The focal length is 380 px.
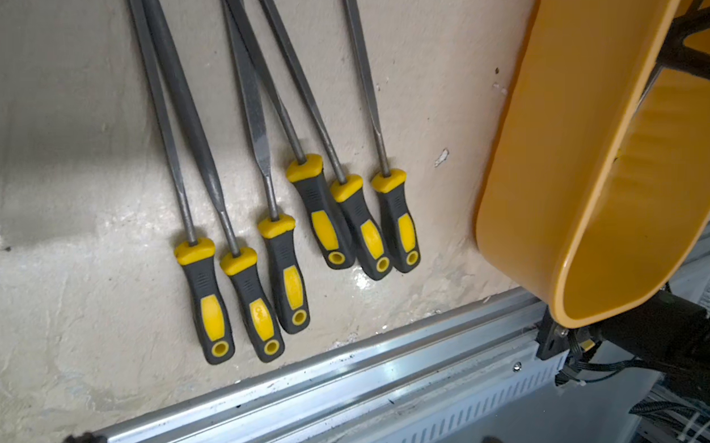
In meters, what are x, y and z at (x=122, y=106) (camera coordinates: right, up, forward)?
(-0.082, 0.038, 0.124)

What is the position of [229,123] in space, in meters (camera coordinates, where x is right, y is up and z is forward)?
(-0.051, 0.037, 0.149)

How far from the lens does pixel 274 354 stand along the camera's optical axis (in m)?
0.183

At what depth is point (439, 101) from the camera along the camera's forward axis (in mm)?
209

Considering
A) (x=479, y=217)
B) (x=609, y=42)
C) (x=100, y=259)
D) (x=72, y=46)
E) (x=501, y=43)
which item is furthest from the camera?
(x=479, y=217)

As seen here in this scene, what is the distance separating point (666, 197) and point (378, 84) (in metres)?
0.235

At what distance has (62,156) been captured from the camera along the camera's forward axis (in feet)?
0.386

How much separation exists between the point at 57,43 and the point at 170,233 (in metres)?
0.072

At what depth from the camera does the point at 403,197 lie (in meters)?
0.203

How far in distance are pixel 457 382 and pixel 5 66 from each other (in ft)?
1.072

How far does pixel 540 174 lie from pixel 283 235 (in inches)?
5.37

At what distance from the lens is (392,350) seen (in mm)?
263

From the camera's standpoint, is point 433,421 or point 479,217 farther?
point 433,421

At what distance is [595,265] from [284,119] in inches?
9.98

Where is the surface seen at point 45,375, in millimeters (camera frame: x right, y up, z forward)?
(-128, -60, 136)

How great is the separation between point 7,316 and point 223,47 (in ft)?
0.409

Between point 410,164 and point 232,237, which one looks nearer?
point 232,237

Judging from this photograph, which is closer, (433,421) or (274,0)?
(274,0)

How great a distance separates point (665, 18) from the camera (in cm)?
17.0

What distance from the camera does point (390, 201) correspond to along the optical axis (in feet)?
0.654

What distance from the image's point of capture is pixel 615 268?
11.76 inches

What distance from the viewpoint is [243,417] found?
0.673ft

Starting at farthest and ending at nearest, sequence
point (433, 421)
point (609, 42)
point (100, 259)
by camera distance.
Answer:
point (433, 421) > point (609, 42) > point (100, 259)
